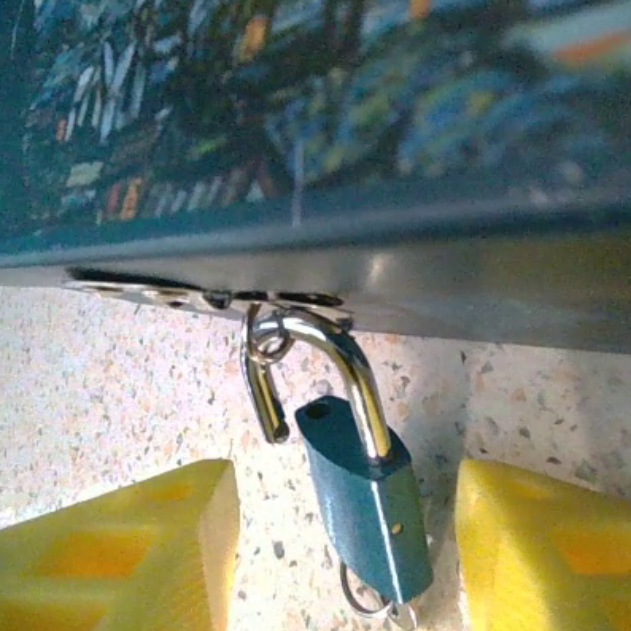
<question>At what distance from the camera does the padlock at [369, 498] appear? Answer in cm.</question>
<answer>9.2 centimetres.</answer>
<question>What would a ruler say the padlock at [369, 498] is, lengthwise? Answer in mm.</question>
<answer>32 millimetres.</answer>
